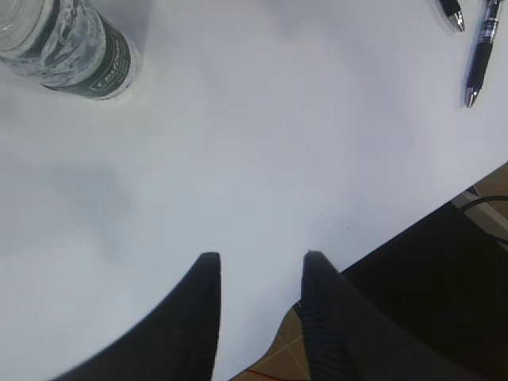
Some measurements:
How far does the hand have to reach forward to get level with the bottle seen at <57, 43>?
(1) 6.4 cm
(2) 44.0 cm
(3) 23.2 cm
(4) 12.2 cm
4
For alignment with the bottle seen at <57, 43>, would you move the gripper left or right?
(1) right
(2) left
2
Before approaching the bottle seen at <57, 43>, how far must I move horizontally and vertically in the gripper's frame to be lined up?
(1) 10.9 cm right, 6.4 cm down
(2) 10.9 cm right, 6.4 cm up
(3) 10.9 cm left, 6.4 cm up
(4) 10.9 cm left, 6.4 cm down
3
